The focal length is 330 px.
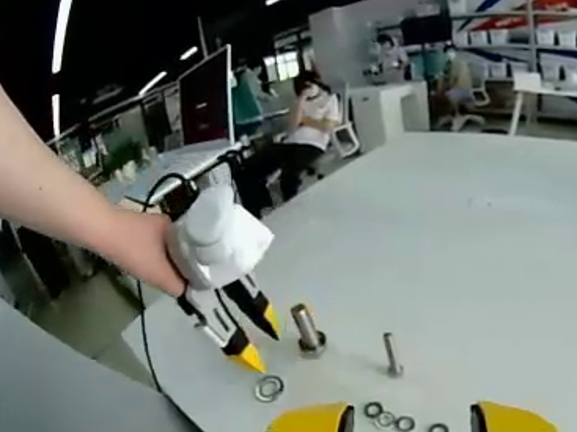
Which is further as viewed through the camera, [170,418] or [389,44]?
[389,44]

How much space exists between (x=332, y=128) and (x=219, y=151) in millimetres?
2098

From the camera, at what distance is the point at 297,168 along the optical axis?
9.483 ft

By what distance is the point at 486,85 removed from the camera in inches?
175.60

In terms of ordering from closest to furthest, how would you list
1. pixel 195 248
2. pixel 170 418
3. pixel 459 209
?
pixel 195 248 → pixel 170 418 → pixel 459 209

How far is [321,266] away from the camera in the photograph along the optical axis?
21.15 inches

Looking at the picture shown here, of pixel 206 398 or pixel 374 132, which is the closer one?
pixel 206 398

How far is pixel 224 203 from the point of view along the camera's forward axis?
0.808 ft

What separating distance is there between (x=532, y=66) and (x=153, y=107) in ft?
20.196

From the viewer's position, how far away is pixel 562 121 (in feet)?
11.627

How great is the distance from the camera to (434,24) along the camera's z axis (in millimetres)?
3512

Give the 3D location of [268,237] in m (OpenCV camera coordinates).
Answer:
(-0.018, 0.018, 0.289)

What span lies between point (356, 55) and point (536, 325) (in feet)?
21.022

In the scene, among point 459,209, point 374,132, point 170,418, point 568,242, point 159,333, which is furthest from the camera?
point 374,132

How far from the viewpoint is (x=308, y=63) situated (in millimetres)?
6075

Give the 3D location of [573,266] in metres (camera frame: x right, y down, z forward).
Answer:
(0.385, 0.060, 0.334)

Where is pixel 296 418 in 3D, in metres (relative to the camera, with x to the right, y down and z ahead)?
(-0.001, 0.060, 0.088)

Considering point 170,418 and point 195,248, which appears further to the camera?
point 170,418

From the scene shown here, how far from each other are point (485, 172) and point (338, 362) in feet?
2.050

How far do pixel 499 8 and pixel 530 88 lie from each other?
10.742ft

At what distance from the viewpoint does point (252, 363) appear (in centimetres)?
32.6

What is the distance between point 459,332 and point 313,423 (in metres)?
0.306

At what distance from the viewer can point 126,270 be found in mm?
278
